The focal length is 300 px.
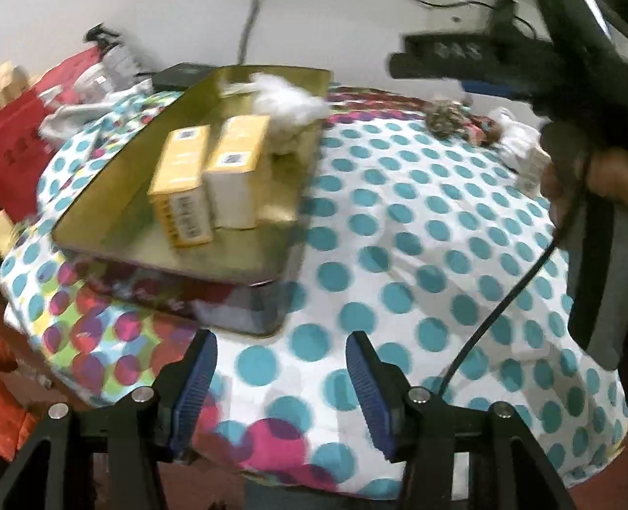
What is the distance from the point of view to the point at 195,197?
168 millimetres

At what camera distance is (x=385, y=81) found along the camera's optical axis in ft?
1.42

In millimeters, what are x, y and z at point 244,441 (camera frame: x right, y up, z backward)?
(-33, -95, -128)

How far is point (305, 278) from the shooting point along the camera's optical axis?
0.20 meters

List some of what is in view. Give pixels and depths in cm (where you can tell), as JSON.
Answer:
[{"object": "gold tin tray", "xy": [129, 241], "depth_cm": 19.6}, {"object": "small box", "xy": [530, 167], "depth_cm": 26.5}, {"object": "polka-dot bedspread", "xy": [408, 236], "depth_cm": 22.9}, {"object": "black box", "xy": [183, 74], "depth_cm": 39.5}, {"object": "red bag", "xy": [16, 138]}]

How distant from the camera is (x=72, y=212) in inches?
5.92

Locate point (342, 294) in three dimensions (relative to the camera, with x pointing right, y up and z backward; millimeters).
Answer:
(19, -25, -190)

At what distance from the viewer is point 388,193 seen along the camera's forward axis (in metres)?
0.26

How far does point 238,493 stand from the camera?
51.0 cm

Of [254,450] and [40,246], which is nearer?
[254,450]

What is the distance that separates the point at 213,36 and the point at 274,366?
532mm

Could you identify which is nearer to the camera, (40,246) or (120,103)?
(40,246)

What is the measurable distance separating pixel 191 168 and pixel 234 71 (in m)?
0.26

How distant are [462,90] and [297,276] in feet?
1.49

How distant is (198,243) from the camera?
0.20 m

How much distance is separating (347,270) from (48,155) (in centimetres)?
45.8

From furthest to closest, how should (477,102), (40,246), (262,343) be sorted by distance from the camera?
(477,102) → (40,246) → (262,343)

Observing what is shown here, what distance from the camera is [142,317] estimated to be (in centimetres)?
16.4
